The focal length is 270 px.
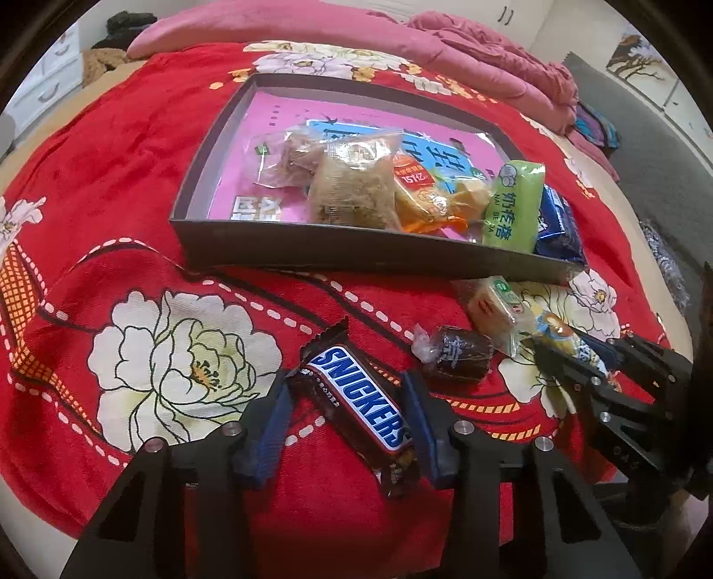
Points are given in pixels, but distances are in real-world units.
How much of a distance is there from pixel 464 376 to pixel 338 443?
68 millimetres

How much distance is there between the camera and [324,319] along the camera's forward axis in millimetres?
131

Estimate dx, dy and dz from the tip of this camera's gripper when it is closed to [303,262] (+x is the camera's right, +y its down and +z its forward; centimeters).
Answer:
(-2.4, -5.7, 0.6)

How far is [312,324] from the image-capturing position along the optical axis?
0.129 metres

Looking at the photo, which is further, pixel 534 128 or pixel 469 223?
pixel 534 128

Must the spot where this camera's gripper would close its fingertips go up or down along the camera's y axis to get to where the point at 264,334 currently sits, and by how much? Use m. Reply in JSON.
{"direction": "up", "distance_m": 0.022}

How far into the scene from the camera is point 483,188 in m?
0.163

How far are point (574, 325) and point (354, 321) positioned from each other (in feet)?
0.623

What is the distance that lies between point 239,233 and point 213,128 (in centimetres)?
10.0

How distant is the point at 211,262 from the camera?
12.8 cm

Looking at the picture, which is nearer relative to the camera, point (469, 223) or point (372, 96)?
point (469, 223)

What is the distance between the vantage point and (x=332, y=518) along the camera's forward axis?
0.091 meters

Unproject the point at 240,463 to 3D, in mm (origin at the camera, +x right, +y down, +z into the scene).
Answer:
(-31, 44, 64)

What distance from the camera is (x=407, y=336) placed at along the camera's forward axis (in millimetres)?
138

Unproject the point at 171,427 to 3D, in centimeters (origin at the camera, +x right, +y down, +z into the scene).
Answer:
(-7.5, 5.1, 8.9)

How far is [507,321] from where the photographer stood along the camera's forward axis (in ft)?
0.429

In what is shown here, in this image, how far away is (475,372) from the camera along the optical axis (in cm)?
12.3

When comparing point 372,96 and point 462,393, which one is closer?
point 462,393

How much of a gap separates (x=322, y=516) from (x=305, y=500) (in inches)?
0.42

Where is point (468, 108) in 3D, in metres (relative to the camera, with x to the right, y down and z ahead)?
(0.172, -0.291, 0.301)

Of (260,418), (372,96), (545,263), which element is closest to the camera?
(260,418)

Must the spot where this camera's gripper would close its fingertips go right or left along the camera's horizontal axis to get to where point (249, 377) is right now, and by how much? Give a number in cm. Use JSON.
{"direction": "left", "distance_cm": 4.4}

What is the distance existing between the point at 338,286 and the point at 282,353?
0.144ft

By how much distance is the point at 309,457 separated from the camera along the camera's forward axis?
100 millimetres

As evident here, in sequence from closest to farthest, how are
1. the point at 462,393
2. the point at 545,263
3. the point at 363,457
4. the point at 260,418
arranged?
the point at 260,418 < the point at 363,457 < the point at 462,393 < the point at 545,263

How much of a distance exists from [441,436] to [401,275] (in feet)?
0.316

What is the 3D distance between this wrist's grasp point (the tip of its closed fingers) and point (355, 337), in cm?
2.0
